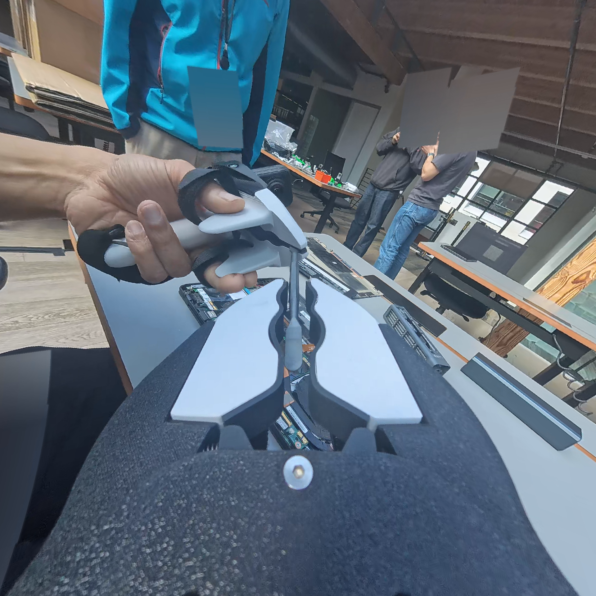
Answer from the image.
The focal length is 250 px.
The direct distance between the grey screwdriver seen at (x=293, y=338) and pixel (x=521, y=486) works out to forty-two centimetres.
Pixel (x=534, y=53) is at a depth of three hundred fifty-two centimetres.
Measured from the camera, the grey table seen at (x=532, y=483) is thirty-four centimetres away.
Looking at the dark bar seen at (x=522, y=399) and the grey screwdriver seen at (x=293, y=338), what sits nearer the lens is the grey screwdriver.
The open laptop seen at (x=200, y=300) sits thirty-seven centimetres from the camera.
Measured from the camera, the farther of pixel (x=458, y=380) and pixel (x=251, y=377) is pixel (x=458, y=380).
